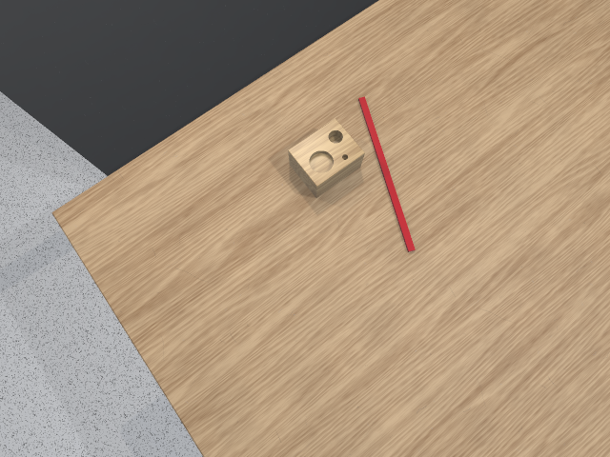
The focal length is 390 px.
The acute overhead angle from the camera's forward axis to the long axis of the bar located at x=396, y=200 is 13 deg.
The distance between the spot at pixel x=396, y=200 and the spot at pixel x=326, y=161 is 10.3 centimetres.
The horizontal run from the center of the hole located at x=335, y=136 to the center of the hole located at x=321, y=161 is 3.8 centimetres.
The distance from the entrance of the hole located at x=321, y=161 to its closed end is 0.7 centimetres.
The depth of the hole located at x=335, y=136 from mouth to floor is 1.5 centimetres.
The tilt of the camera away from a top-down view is 15 deg.
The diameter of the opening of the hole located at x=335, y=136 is 1.8 centimetres.
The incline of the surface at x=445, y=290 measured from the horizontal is 0 deg.
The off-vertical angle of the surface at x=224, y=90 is 0 deg.
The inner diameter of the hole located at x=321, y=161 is 3.0 centimetres.
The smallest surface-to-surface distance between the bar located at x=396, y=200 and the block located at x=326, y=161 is 2.5 centimetres.
